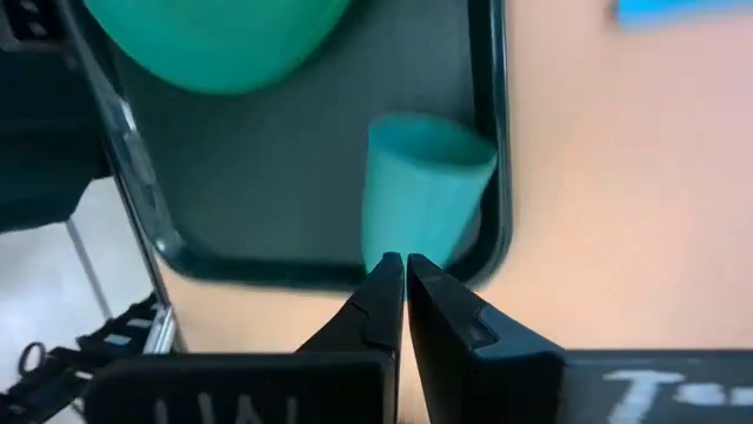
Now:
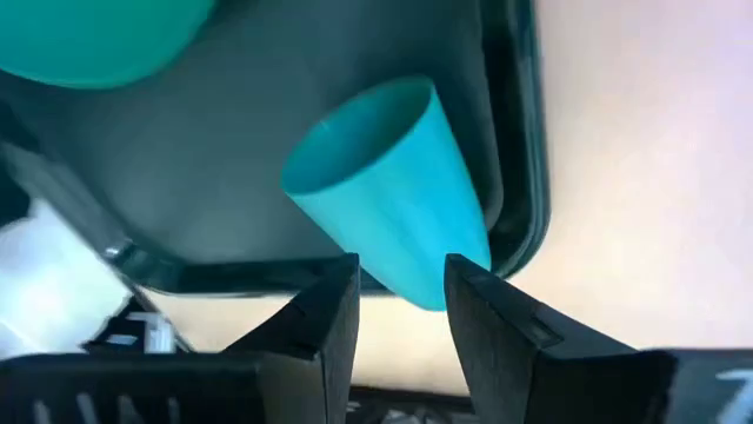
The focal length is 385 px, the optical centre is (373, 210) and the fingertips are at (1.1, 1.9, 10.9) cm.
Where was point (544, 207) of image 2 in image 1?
[508, 237]
